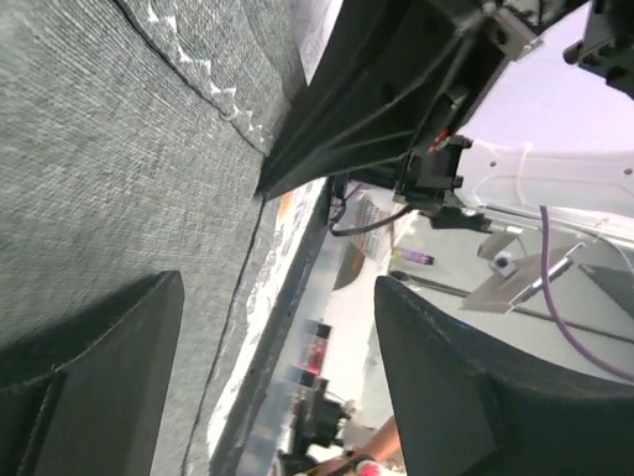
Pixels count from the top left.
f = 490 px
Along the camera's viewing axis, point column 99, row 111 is 99 millimetres out.
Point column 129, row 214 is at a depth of 123 millimetres.
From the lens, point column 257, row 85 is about 173 millimetres away.
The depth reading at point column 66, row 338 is 89 millimetres.
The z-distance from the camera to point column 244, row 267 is 243 millimetres.
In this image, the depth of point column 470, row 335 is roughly 98 millimetres.
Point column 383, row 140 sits 239 millimetres from the camera.
